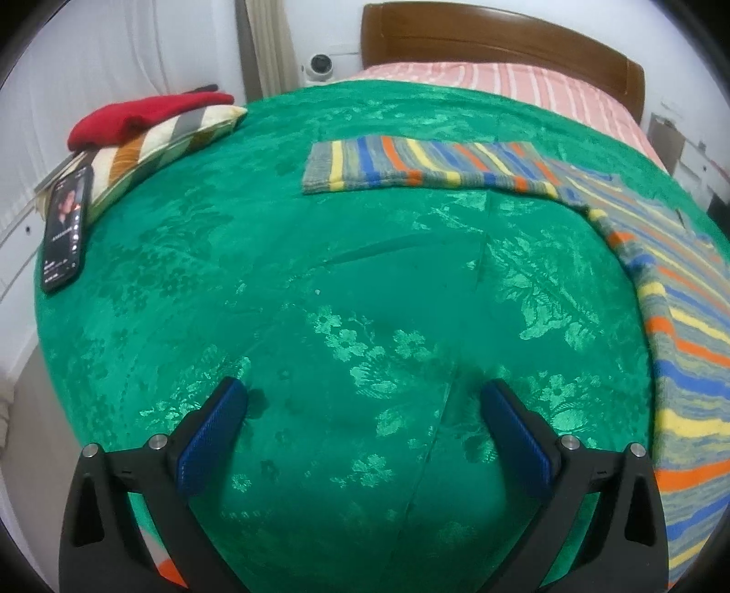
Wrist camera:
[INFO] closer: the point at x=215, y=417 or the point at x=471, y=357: point at x=215, y=417
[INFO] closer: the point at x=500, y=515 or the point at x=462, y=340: point at x=500, y=515
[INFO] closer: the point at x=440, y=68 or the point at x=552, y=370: point at x=552, y=370
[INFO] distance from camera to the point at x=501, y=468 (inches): 3
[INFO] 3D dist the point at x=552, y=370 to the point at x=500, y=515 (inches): 2
